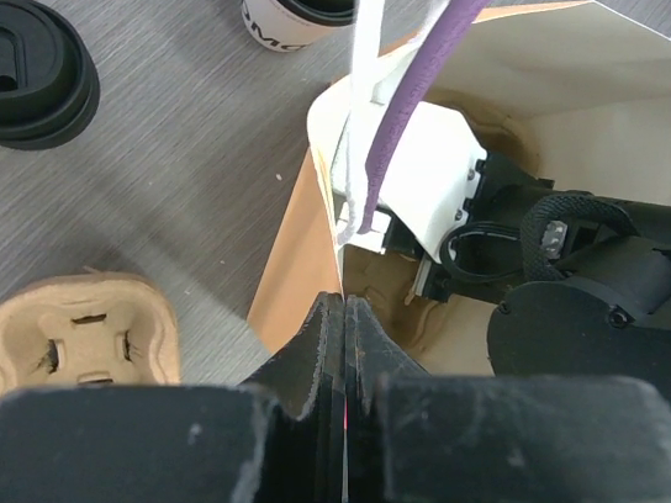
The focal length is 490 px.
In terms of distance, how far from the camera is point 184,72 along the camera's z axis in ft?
1.175

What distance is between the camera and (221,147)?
14.67 inches

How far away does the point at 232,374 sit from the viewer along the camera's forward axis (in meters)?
0.390

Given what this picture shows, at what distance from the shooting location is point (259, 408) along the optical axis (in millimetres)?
35

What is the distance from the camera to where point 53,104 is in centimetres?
29.2

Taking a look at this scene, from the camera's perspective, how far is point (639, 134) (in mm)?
240

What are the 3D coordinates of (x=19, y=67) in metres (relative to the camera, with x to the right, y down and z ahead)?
(-0.184, -0.107, 0.283)

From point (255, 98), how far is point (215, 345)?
196 mm

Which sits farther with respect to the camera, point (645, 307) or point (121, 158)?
point (121, 158)

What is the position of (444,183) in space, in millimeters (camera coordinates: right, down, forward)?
(46, -29, 203)

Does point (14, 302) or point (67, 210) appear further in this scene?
point (67, 210)

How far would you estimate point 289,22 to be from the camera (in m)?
0.305

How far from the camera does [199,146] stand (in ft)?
1.203

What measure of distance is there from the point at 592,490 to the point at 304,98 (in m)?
0.391

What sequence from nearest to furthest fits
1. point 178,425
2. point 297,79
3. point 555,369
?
point 178,425 < point 555,369 < point 297,79

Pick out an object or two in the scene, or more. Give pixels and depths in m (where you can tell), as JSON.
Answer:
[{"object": "black lid", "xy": [26, 65], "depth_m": 0.284}, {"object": "white handle", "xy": [365, 56]}]

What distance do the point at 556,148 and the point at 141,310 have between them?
280 millimetres

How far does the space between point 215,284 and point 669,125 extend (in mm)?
310
